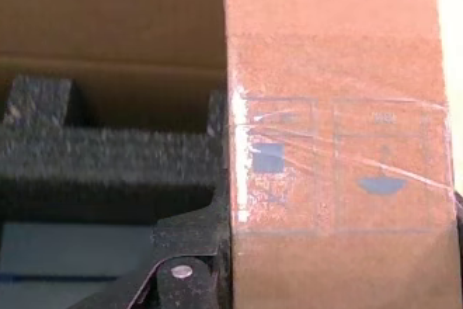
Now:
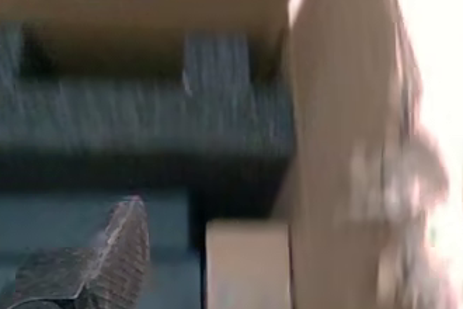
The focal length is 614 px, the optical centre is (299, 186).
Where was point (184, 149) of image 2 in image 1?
[206, 186]
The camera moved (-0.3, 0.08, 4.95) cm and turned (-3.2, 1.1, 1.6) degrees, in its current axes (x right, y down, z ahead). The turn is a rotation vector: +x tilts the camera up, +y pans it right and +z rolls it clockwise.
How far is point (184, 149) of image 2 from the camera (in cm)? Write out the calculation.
Same point in image 1: (206, 186)
Lens distortion: small
With the camera's turn undone = (206, 186) rotated by (3.2, -1.1, -1.6) degrees = (193, 154)
Disparity in x = 193 − 184 = 9 px, too small to triangulate
Depth ≈ 35.3 cm
